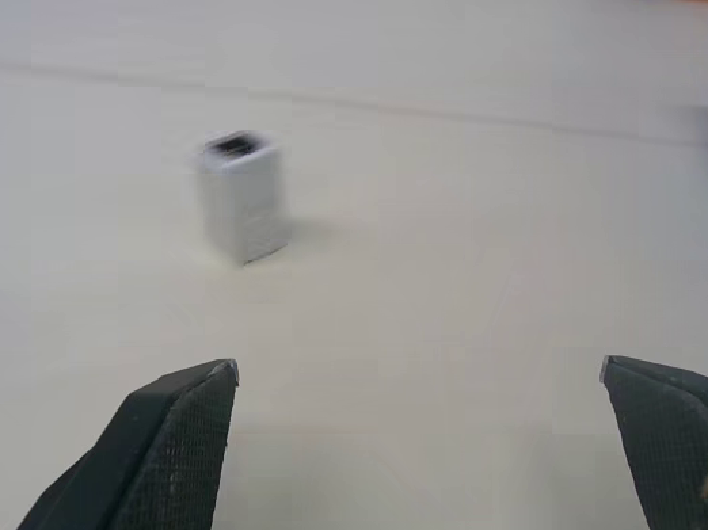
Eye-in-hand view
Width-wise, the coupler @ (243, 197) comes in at 0.025 meters.
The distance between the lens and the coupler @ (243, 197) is 0.157 meters.
